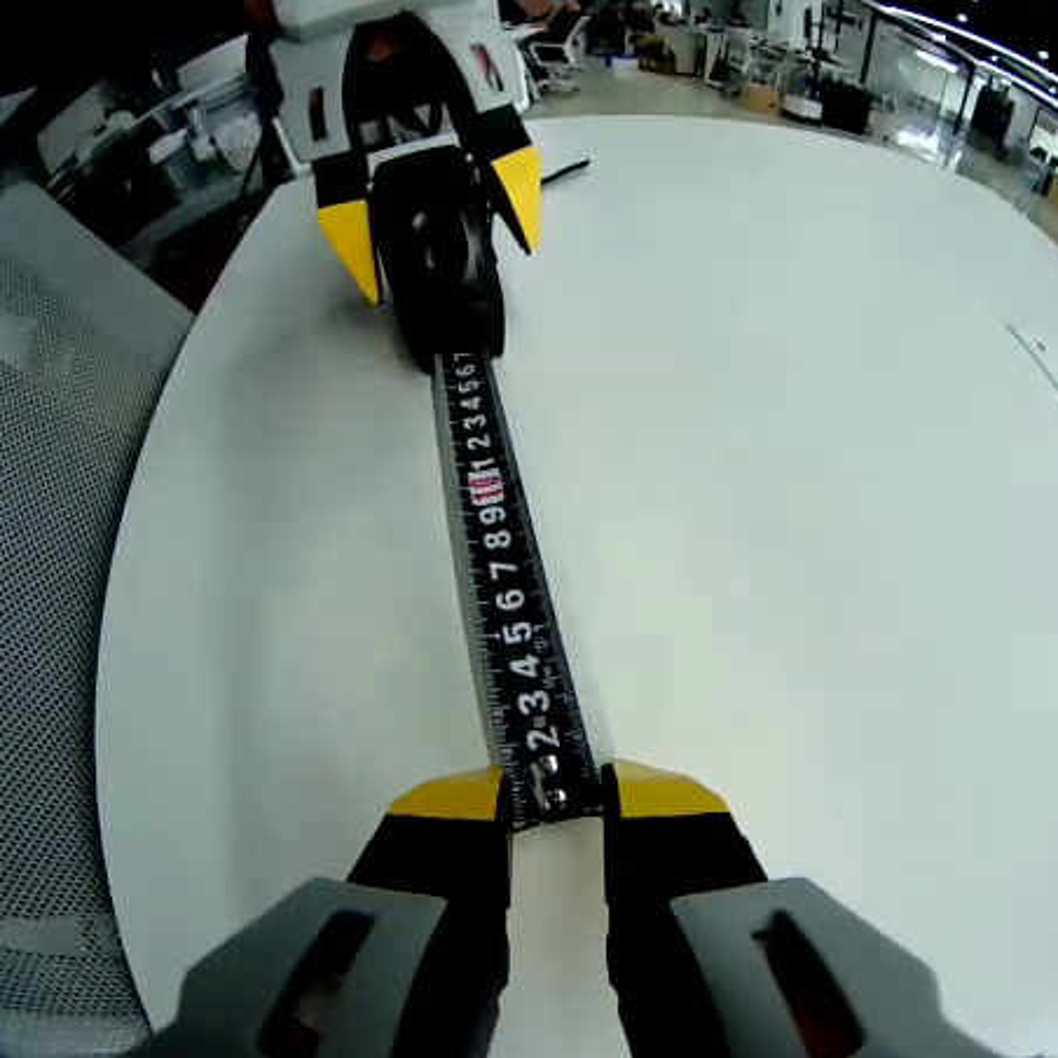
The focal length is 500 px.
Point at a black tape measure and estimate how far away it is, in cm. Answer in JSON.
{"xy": [520, 672], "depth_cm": 12.5}
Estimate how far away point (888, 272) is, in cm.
25.2
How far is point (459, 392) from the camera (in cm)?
18.1
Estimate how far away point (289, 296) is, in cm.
25.7
